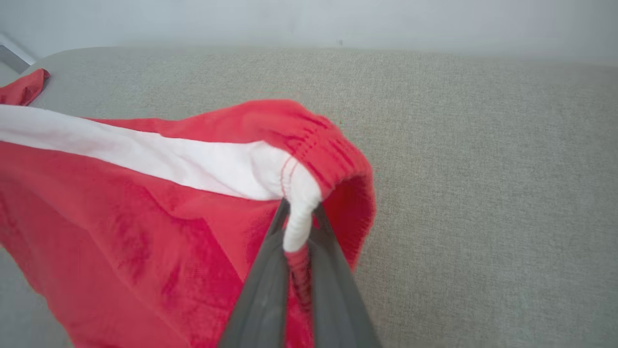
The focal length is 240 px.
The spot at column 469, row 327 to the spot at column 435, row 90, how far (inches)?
Approximately 7.7 in.
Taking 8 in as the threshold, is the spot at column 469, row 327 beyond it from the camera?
Nope
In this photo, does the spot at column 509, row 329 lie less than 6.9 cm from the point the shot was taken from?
Nope
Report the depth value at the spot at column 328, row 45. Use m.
It's roughly 0.424 m from the lens.
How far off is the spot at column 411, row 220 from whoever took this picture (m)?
That's 0.170 m.
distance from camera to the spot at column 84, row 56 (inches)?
Roughly 14.7 in from the viewpoint.
